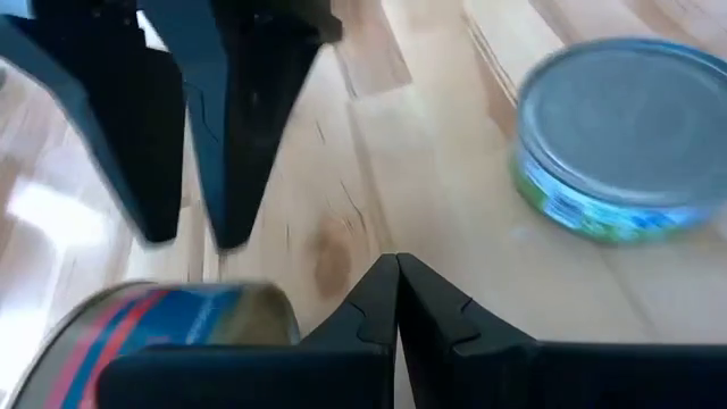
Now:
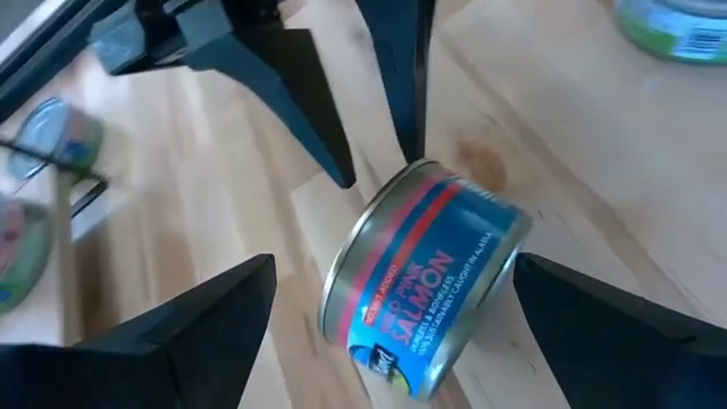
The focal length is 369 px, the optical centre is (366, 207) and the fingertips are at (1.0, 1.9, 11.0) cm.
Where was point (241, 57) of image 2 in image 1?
[22, 48]
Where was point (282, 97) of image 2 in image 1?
[86, 118]
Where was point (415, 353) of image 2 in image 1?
out of view
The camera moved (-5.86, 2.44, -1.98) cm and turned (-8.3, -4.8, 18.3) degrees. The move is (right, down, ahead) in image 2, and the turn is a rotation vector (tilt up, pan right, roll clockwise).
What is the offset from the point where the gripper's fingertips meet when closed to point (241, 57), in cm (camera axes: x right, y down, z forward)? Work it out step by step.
Match in image 1: (22, 48)
Lens distortion: small
Corrected for the turn = (22, 48) rotated by (8.3, 4.8, -18.3) degrees = (22, 109)
Shift in x = 22 - 241 = -219 px
Pixels from centre = 22 - 366 = -344 px
Depth = (focal length * move right - pixels from centre * move ahead) / shift = (369 * (-5.86) - (-344) * (-1.98)) / (-219) = (-2162.34 - 681.12) / (-219) = -2843.46 / (-219) = 13.0 cm
Right of the camera = (x - centre x) * depth / focal length = (241 - 366) * 13.0 / 369 = -4.4 cm
Down from the camera = (y - centre y) * depth / focal length = (57 - 207) * 13.0 / 369 = -5.3 cm
Offset = (right, down, depth) - fingertips = (-4.4, -5.3, 13.0) - (1.0, 1.9, 11.0) = (-5.4, -7.2, 2.0) cm
If I closed now, would that point be between the fingertips? no
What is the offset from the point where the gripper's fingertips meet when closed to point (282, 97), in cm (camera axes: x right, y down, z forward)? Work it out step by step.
Match in image 1: (86, 118)
Lens distortion: small
Corrected for the turn = (86, 118) rotated by (8.3, 4.8, -18.3) degrees = (104, 154)
Shift in x = 104 - 282 = -178 px
Pixels from centre = 104 - 366 = -262 px
Depth = (focal length * move right - pixels from centre * move ahead) / shift = (369 * (-5.86) - (-262) * (-1.98)) / (-178) = (-2162.34 - 518.76) / (-178) = -2681.1 / (-178) = 15.1 cm
Right of the camera = (x - centre x) * depth / focal length = (282 - 366) * 15.1 / 369 = -3.4 cm
Down from the camera = (y - centre y) * depth / focal length = (97 - 207) * 15.1 / 369 = -4.5 cm
Offset = (right, down, depth) - fingertips = (-3.4, -4.5, 15.1) - (1.0, 1.9, 11.0) = (-4.4, -6.4, 4.1) cm
If I closed now, would that point be between the fingertips? no
